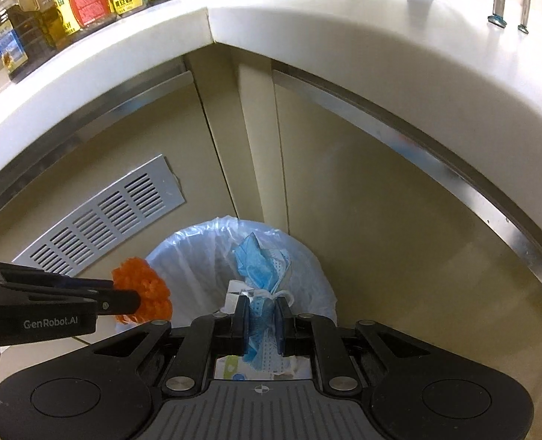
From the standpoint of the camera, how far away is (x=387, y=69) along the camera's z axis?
3.83 inches

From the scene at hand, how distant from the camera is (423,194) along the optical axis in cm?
14.6

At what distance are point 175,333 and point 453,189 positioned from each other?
139 millimetres

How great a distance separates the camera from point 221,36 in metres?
0.192

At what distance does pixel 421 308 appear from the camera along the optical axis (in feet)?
0.649

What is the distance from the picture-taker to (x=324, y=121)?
194mm

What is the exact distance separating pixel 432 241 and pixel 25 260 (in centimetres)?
40.0

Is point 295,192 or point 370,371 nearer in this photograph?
point 370,371

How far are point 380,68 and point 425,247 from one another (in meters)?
0.118

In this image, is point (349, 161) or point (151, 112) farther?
point (151, 112)

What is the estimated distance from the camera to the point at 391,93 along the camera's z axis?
104mm

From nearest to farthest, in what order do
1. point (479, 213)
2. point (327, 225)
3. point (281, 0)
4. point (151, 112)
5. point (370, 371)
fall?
point (370, 371)
point (479, 213)
point (281, 0)
point (151, 112)
point (327, 225)

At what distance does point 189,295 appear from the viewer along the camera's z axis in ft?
1.204

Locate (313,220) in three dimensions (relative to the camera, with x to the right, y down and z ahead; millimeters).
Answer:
(47, 1, 305)

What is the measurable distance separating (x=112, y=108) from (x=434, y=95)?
0.248 m

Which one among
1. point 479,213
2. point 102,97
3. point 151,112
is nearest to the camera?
point 479,213

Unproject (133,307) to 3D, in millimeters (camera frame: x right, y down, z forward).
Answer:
(-100, 63, 178)

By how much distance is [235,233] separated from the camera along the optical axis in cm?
33.4

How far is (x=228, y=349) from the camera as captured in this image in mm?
87

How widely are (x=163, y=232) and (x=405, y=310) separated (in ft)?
0.989

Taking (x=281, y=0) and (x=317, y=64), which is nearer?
(x=317, y=64)

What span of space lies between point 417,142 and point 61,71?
0.257 m

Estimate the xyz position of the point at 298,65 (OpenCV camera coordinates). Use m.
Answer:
(0.017, -0.090, 0.144)
